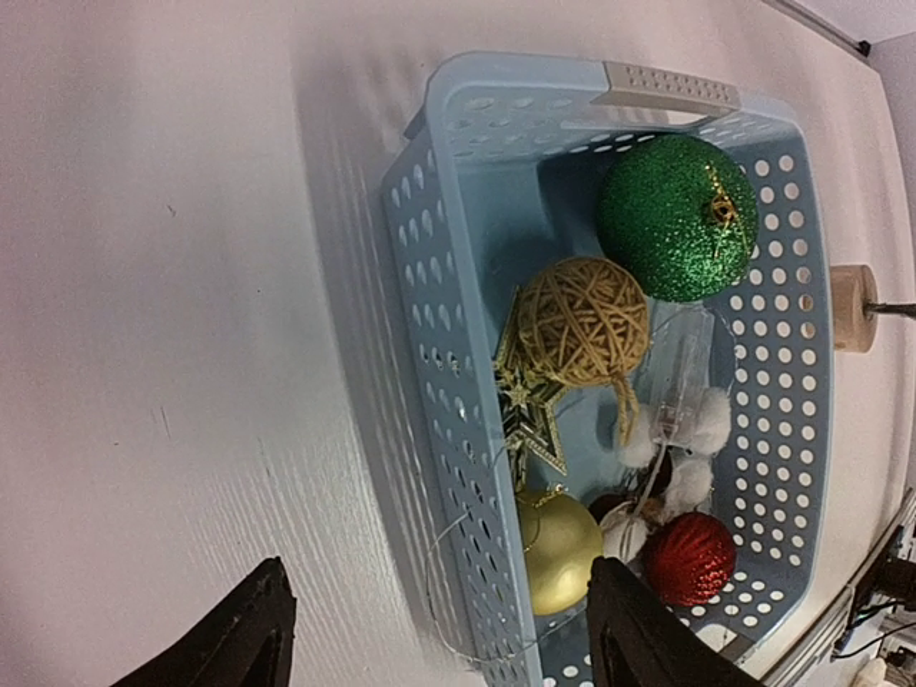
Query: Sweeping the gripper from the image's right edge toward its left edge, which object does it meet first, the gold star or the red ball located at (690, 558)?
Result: the red ball
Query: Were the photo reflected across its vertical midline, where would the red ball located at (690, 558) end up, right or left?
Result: left
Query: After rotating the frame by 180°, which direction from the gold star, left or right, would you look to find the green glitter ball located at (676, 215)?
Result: left
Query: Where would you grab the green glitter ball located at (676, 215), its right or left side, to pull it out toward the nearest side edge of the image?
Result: right
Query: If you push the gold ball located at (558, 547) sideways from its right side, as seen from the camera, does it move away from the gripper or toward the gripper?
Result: toward the gripper
